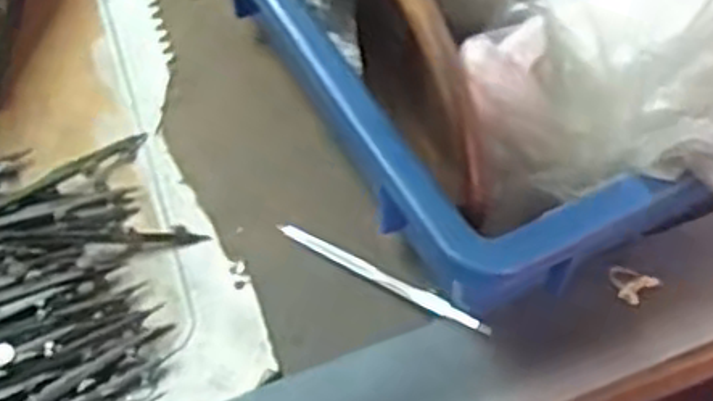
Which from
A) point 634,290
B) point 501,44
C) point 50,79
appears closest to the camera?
point 501,44

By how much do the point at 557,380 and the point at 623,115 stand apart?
117 millimetres

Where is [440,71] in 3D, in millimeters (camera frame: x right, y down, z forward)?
(28, -43, 328)

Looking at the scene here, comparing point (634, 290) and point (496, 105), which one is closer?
point (496, 105)

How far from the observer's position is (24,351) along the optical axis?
380mm

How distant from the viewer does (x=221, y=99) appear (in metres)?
0.48

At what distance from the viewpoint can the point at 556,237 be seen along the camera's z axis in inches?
13.80

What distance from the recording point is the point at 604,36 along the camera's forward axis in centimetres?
38.2

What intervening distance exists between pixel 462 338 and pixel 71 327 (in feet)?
0.53

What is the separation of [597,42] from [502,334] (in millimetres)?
125

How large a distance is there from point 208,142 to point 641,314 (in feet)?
0.70

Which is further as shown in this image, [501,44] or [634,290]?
[634,290]

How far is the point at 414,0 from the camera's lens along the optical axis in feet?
1.11

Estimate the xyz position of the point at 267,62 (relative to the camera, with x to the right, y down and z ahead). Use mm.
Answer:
(-45, -70, 492)

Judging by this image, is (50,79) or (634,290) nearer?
(634,290)

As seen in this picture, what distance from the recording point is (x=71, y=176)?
17.21 inches

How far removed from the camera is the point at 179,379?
0.40 m

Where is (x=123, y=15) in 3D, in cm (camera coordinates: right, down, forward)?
(-12.2, -9.6, 50.6)

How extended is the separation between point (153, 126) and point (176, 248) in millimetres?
71

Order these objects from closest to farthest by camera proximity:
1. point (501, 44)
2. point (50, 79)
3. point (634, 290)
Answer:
point (501, 44)
point (634, 290)
point (50, 79)

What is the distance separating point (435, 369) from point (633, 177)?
4.35 inches

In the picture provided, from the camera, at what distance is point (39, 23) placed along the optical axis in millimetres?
502

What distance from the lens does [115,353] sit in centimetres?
39.3
